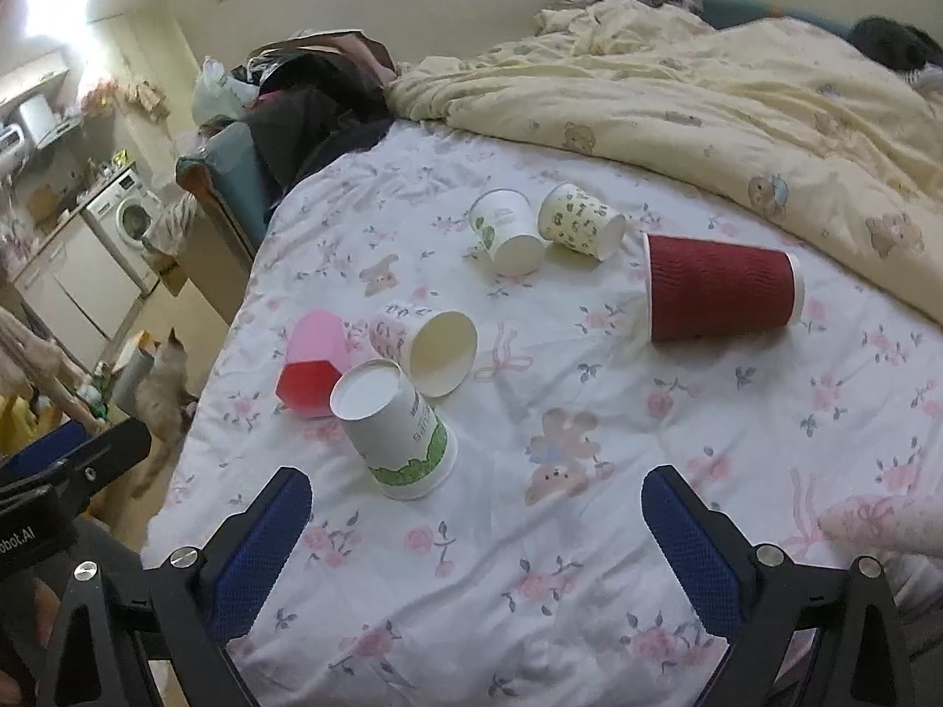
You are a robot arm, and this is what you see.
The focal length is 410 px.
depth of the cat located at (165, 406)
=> 105.7 cm
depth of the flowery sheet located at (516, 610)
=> 20.2 cm
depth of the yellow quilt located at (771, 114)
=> 40.9 cm
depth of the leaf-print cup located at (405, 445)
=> 25.5 cm
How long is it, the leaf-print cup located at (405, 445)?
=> 10.0 cm
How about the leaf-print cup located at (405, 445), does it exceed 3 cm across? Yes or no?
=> Yes
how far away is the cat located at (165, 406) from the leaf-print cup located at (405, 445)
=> 127.0 cm
